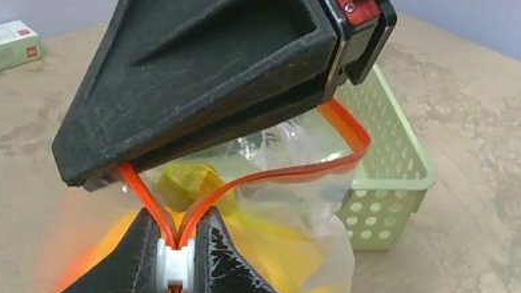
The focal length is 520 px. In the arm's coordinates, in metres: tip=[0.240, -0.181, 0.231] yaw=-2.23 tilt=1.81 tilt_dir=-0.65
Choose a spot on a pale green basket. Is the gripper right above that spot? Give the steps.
Pale green basket: pixel (377, 187)
Going straight down, the gripper lands at: (181, 218)
Offset right in the image ≈ 0.128 m
Offset up in the image ≈ 0.163 m
Image right, in the arm's axes = (cos(yaw), sin(yaw)) = (cos(-2.23), sin(-2.23)) = (-0.612, -0.790)
Image up, in the arm's axes = (-sin(yaw), cos(yaw)) = (0.790, -0.612)
Move = offset right × image right + offset up × image up = 0.128 × (-0.612, -0.790) + 0.163 × (0.790, -0.612) = (0.050, -0.201) m
Target = tip + move = (0.240, -0.181) + (0.050, -0.201) = (0.290, -0.382) m
Distance to move = √(0.050² + (-0.201)²) = 0.207 m
Lined up (within 0.02 m)? 0.207 ≥ 0.02, so no
